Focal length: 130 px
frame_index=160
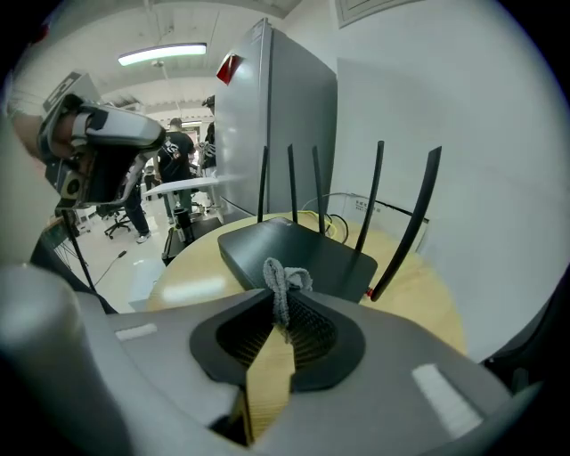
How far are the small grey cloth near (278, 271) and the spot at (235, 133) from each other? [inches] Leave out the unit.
24
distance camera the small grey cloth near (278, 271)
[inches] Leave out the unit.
4
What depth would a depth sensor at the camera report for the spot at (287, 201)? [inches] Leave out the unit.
24
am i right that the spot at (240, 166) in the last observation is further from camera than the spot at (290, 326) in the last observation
Yes
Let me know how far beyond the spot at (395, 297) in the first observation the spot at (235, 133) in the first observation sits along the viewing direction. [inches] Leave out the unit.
13
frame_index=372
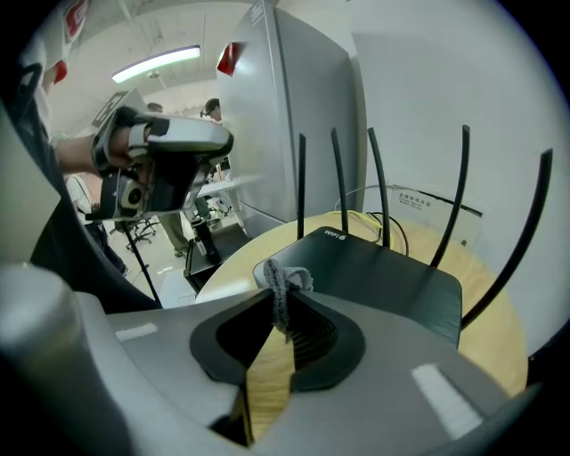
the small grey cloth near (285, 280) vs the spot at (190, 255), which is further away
spot at (190, 255)
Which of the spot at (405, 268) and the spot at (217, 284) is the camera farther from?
spot at (217, 284)
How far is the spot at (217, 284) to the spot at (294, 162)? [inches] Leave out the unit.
15
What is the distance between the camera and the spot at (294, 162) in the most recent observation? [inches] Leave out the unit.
15
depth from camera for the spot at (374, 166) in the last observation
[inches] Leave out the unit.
16
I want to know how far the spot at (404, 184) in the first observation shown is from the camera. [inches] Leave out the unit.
12
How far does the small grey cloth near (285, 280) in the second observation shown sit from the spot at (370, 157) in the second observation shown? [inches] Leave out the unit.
20
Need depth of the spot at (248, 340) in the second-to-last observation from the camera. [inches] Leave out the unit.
3
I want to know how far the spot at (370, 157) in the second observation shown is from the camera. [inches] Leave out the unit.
16
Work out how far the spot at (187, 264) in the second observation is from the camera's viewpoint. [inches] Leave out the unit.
23
